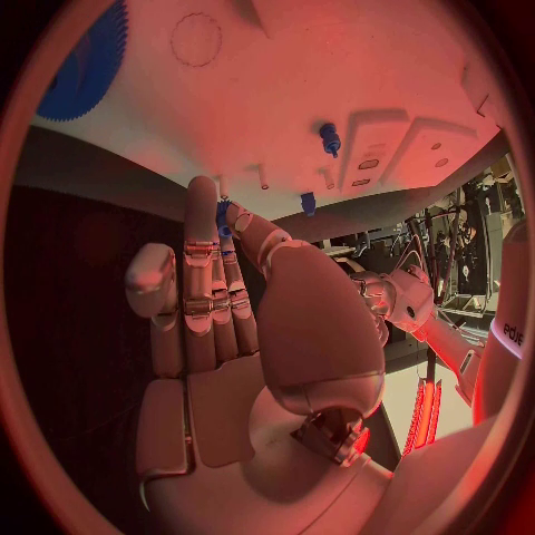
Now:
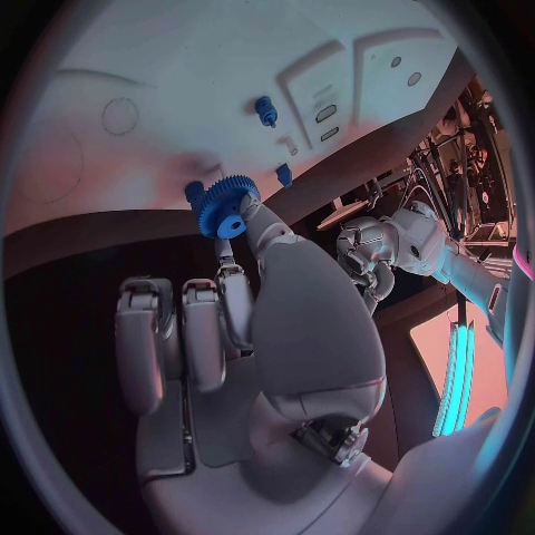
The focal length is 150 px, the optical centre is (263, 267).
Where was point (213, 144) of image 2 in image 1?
[267, 142]
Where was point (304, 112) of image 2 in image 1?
[355, 155]
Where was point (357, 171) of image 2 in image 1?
[360, 220]
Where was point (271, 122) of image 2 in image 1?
[333, 150]
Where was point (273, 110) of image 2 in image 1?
[338, 142]
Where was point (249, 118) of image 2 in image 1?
[309, 136]
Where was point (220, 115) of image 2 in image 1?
[290, 117]
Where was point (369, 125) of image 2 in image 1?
[390, 186]
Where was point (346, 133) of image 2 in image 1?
[371, 186]
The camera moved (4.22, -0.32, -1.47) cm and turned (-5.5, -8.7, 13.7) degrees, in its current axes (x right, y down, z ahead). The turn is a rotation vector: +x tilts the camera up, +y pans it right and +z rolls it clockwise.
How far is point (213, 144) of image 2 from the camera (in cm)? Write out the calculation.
Same point in image 1: (267, 142)
Lens distortion: too large to triangulate
Estimated depth ~ 11.1 cm
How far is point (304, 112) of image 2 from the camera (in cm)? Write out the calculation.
Same point in image 1: (355, 155)
Lens distortion: too large to triangulate
Estimated depth ~ 10.4 cm
